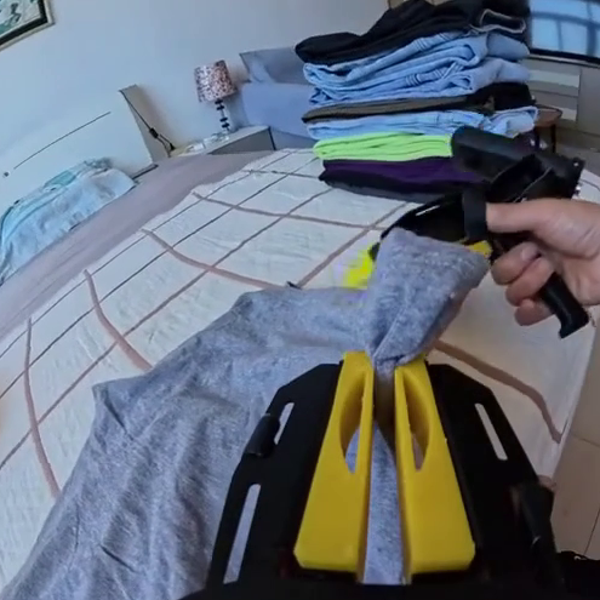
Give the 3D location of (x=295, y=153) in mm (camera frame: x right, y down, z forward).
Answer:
(-29, -466, 1052)

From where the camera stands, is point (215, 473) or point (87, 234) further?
point (87, 234)

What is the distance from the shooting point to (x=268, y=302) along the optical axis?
15.30 inches

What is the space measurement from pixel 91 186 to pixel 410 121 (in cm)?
153.9

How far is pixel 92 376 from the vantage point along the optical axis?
0.430m

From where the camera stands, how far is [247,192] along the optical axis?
0.841 meters

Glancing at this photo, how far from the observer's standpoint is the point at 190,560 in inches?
7.19

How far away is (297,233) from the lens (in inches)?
22.54

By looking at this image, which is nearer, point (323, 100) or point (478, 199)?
point (478, 199)

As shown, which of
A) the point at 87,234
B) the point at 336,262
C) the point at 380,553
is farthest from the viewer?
the point at 87,234

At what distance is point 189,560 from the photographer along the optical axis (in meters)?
0.182

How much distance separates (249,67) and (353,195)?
2079 mm

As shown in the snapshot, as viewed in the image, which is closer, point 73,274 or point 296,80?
point 73,274

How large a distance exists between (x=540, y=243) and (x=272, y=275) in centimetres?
35.3

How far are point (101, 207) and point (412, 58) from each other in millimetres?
1441

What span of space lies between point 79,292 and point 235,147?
1596 millimetres

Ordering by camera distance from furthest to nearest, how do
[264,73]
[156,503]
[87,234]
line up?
[264,73]
[87,234]
[156,503]

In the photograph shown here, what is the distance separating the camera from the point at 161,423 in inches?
11.49

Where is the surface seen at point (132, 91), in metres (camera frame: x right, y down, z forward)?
(-1.067, -1.288, 1.801)

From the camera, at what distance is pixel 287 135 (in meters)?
2.042

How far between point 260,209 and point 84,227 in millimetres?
967

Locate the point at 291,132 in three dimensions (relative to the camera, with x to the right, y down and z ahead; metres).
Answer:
(-0.085, -1.033, 2.012)

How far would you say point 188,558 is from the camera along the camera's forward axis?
184 mm
